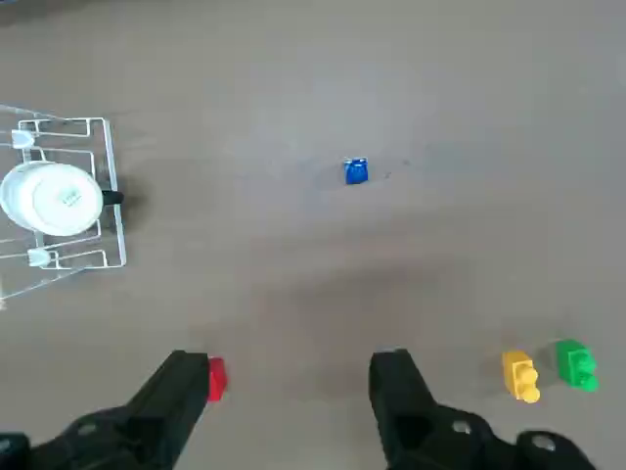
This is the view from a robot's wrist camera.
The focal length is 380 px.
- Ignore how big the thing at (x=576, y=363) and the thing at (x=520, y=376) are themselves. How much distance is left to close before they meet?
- ~49 millimeters
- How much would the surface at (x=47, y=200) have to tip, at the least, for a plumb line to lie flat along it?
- ~55 deg
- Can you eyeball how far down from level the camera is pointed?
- ~81 deg
